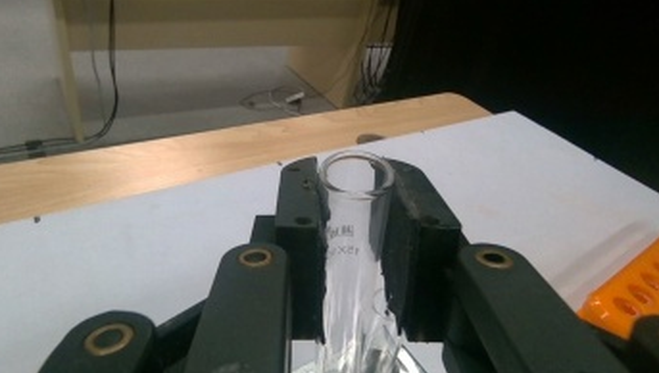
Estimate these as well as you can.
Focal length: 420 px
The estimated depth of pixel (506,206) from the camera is 0.41m.
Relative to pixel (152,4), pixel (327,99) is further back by 0.76m.
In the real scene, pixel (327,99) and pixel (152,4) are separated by 0.96m, point to point.
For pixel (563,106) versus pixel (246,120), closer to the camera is pixel (563,106).
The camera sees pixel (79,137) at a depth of 1.45m.
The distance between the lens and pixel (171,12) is 1.36m.
